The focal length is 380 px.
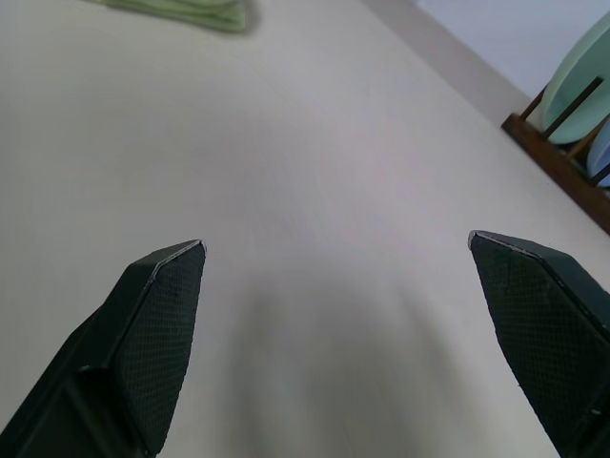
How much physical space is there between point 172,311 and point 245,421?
0.235 feet

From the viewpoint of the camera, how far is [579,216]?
0.356 m

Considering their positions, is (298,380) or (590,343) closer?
(590,343)

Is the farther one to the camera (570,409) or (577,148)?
(577,148)

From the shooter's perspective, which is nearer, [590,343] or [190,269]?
[590,343]

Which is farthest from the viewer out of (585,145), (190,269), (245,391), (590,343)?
(585,145)

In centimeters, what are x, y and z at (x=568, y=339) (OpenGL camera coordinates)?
(4.6, -1.9, -6.4)

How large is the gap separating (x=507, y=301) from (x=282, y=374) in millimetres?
93

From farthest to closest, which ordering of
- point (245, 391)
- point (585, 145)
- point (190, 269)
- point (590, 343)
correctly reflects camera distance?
point (585, 145) > point (245, 391) > point (190, 269) > point (590, 343)

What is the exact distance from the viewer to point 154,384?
6.9cm

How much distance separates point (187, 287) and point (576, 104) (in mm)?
481

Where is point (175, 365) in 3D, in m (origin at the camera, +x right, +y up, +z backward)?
(-0.026, -0.029, -0.079)

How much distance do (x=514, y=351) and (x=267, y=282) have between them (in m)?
0.108

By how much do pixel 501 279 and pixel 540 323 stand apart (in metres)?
0.017

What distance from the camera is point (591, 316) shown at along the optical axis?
61mm

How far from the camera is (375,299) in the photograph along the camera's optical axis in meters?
0.185

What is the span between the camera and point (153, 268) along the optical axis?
2.88 inches

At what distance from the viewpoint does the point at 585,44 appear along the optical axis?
0.360 metres

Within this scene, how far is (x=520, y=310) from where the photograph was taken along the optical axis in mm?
79

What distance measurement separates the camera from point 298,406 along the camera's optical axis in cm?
14.2

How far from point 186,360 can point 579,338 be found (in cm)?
7.8

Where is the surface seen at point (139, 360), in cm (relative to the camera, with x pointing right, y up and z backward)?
(-2.7, -2.2, -6.4)

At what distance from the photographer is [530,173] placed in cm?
38.8
